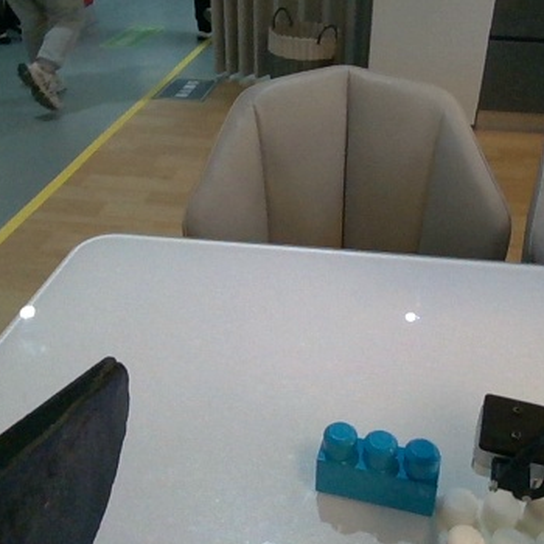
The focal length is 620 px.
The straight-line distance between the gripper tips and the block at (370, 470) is 39.7 cm.
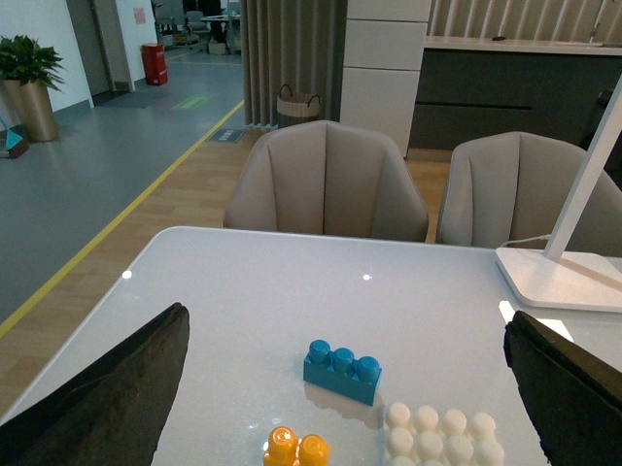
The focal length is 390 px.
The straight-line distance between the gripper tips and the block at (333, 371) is 39.9 cm.
